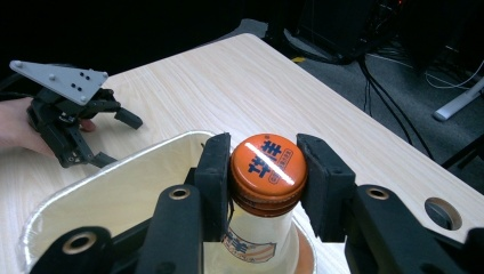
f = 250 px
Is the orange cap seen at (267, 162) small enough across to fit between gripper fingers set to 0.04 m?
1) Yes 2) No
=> 1
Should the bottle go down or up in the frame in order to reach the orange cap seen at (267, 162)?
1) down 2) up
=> 2
